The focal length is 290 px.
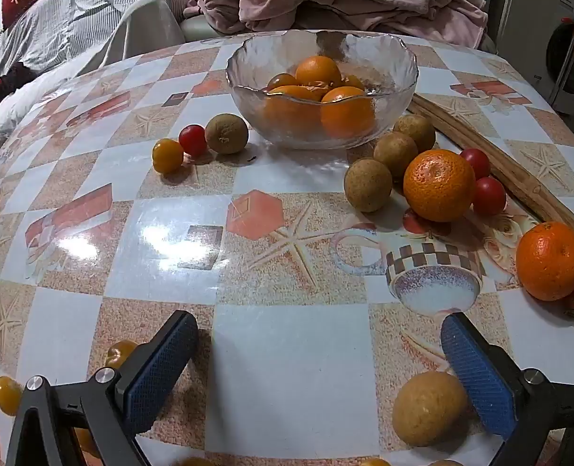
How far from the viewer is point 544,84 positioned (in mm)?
967

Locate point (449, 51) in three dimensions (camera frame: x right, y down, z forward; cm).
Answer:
(20.2, -23.6, 27.7)

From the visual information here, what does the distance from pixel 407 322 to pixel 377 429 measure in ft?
0.153

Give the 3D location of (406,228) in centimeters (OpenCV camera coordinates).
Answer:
(6.0, -0.2, 13.8)

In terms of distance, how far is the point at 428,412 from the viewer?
0.074m

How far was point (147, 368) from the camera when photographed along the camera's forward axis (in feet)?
0.244

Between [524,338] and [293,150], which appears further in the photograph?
[293,150]

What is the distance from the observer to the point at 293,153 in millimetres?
176

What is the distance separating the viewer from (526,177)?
0.137 m

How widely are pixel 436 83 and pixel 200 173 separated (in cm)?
23.3

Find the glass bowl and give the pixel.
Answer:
(322, 62)

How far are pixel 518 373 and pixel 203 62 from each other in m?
0.372

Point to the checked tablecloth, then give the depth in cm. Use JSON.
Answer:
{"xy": [287, 360], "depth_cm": 10.7}

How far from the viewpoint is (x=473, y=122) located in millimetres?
191

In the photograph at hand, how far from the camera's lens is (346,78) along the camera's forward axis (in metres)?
0.196

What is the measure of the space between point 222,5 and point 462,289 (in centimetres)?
88.2

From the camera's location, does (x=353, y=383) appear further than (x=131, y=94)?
No

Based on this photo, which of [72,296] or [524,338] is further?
[72,296]

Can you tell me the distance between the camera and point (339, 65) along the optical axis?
0.698ft
